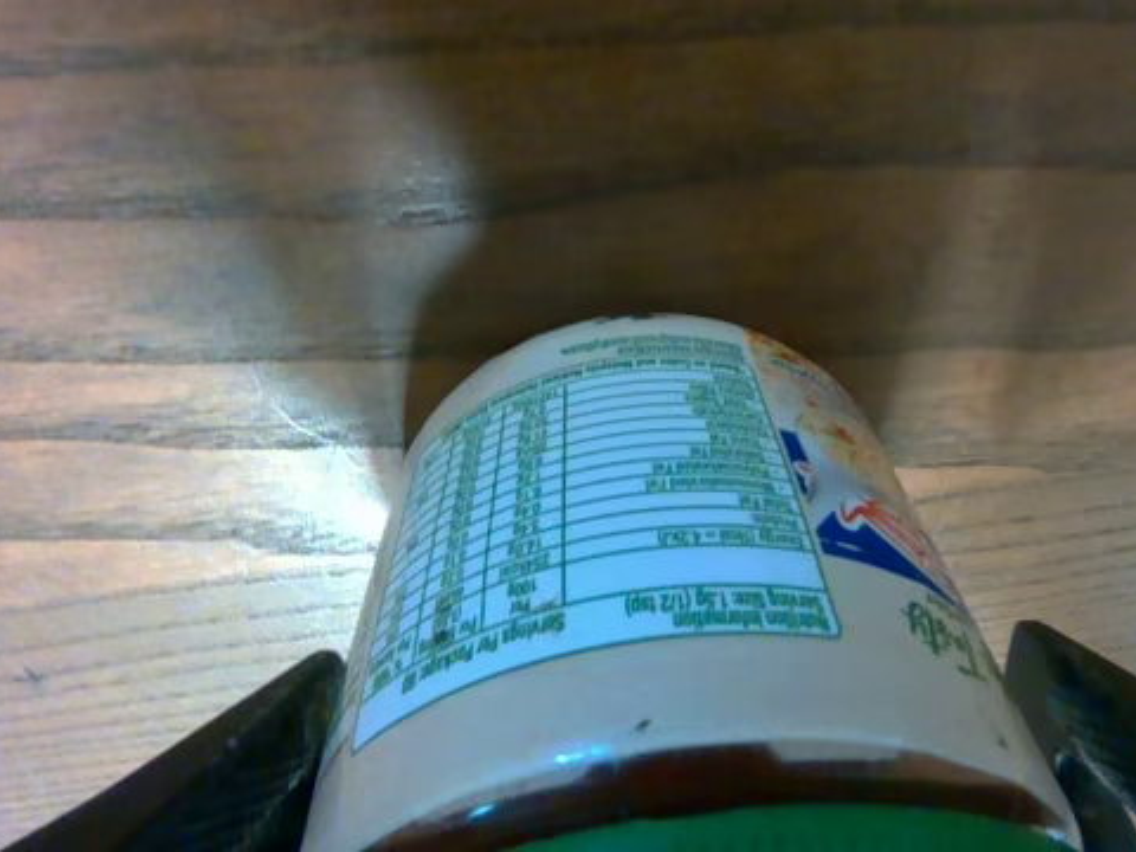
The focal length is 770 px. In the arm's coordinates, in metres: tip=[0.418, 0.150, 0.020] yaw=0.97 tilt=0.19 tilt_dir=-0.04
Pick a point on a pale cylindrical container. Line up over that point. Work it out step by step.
Pale cylindrical container: at (670, 642)
Spot straight below the gripper: (641, 540)
Gap right in the image ~ -0.001 m
Gap up in the image ~ 0.037 m (measured in the arm's xy plane; from this camera angle, the point appears below the landing spot)
Image right, in the arm's axes = (cos(yaw), sin(yaw)) = (cos(0.97), sin(0.97)) = (0.565, 0.825)
Image up, in the arm's axes = (-sin(yaw), cos(yaw)) = (-0.825, 0.565)
Move = gap right * image right + gap up * image up = -0.001 * (0.565, 0.825) + 0.037 * (-0.825, 0.565) = (-0.031, 0.020) m
Target = tip + move = (0.418, 0.150) + (-0.031, 0.020) = (0.387, 0.170) m
Length of the move = sqrt((-0.031)**2 + 0.020**2) = 0.037 m
Already lined up (within 0.02 m)? 0.037 >= 0.02, so no
